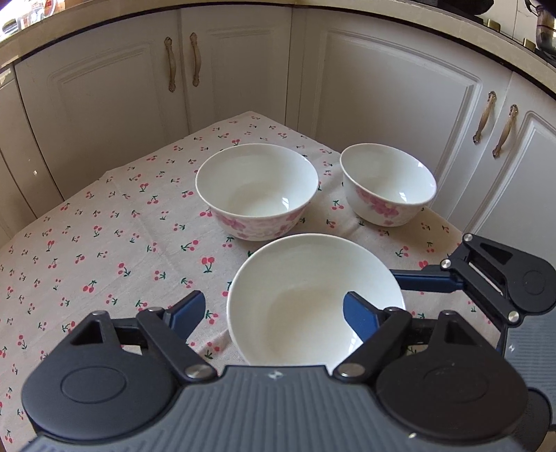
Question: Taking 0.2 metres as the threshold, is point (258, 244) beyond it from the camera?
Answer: Yep

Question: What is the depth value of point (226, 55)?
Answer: Its depth is about 55.9 centimetres.

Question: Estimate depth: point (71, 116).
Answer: I'd estimate 37.4 centimetres.

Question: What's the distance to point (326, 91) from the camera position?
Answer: Close to 70.2 centimetres.

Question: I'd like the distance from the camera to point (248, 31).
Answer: About 54.6 centimetres.

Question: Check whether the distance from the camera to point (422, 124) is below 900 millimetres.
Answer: Yep

